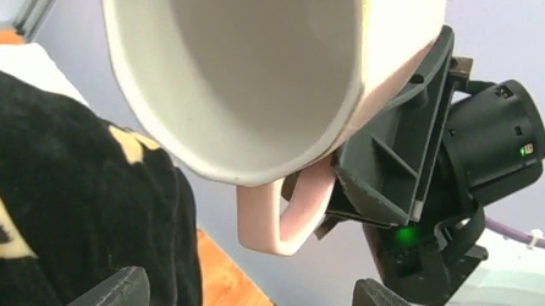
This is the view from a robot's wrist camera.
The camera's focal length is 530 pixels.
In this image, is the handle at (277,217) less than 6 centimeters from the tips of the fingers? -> Yes.
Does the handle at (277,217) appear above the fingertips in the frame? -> Yes.
